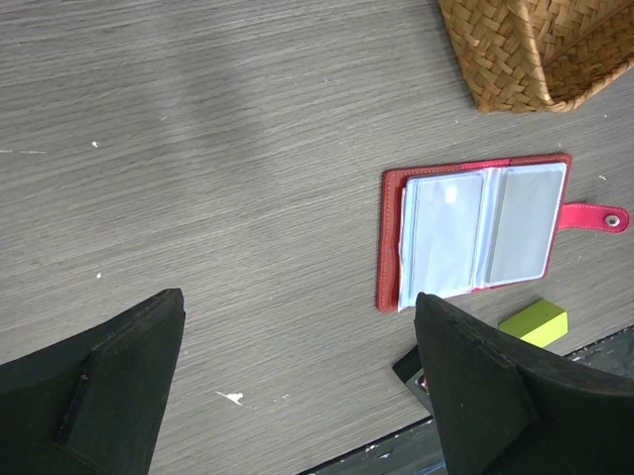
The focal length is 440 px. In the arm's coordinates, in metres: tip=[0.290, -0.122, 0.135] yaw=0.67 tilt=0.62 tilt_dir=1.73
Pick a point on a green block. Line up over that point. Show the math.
Green block: at (535, 325)
Spot straight below the gripper: (230, 209)
Gap right in the picture ≈ 0.244 m
Gap up in the picture ≈ -0.117 m
Picture right, in the arm's axes = (cos(yaw), sin(yaw)) = (cos(0.67), sin(0.67)) = (0.784, 0.621)
Picture up, in the arm's axes = (-sin(yaw), cos(yaw)) = (-0.621, 0.784)
Move = gap right × picture right + gap up × picture up = 0.244 × (0.784, 0.621) + (-0.117) × (-0.621, 0.784) = (0.264, 0.060) m
New position = tip + move = (0.290, -0.122) + (0.264, 0.060) = (0.554, -0.062) m
Distance to move = √(0.264² + 0.060²) = 0.271 m
Already lined up (within 0.02 m)? 0.271 ≥ 0.02, so no
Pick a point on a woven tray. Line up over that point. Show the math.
Woven tray: at (546, 40)
Spot straight below the gripper: (230, 209)
Gap right in the picture ≈ 0.215 m
Gap up in the picture ≈ 0.099 m
Picture right, in the arm's axes = (cos(yaw), sin(yaw)) = (cos(0.67), sin(0.67)) = (0.784, 0.621)
Picture up, in the arm's axes = (-sin(yaw), cos(yaw)) = (-0.621, 0.784)
Move = gap right × picture right + gap up × picture up = 0.215 × (0.784, 0.621) + 0.099 × (-0.621, 0.784) = (0.107, 0.211) m
New position = tip + move = (0.290, -0.122) + (0.107, 0.211) = (0.397, 0.089) m
Distance to move = √(0.107² + 0.211²) = 0.237 m
Already lined up (within 0.02 m)? 0.237 ≥ 0.02, so no
